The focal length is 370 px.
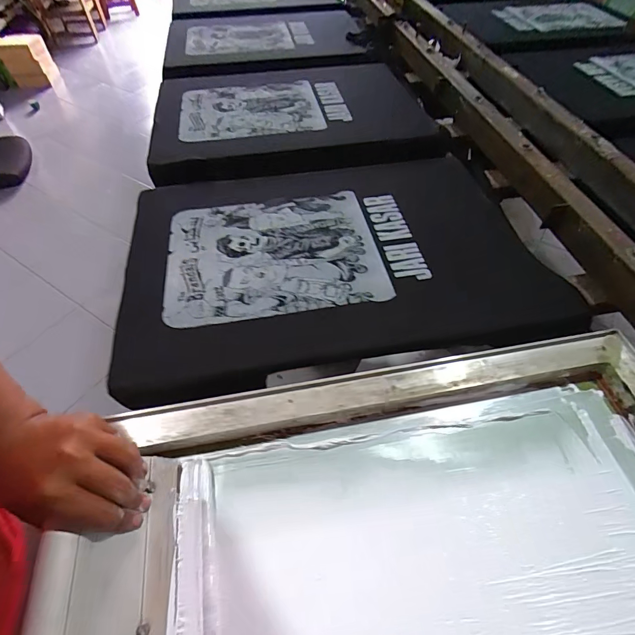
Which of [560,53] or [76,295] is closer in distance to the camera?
[560,53]

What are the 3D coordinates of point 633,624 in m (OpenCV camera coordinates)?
(0.256, 0.249, 0.302)

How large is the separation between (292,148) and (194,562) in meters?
0.704

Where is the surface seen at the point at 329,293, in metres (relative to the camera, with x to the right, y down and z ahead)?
(0.017, -0.034, 0.523)

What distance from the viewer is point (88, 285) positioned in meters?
1.804

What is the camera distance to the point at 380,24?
1.056 m

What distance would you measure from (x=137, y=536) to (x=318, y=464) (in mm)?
169

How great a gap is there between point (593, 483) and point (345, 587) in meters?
0.258

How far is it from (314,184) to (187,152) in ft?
0.927

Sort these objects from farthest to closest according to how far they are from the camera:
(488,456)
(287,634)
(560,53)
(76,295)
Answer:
1. (76,295)
2. (560,53)
3. (488,456)
4. (287,634)

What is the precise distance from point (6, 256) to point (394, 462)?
2.208 metres

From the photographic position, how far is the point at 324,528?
35.2cm

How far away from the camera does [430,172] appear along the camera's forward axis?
708mm

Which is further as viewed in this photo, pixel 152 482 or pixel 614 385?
pixel 614 385

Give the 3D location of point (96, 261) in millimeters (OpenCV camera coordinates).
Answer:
(-1093, -279, 1848)

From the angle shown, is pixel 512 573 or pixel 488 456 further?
pixel 488 456

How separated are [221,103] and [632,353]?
902mm

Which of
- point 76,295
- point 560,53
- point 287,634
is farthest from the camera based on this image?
point 76,295

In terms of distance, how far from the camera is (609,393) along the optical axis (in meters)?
0.421

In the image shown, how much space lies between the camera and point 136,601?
275mm

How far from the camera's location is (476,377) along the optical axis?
41.1cm

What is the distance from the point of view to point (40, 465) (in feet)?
0.846

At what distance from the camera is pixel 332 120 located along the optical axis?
2.691ft
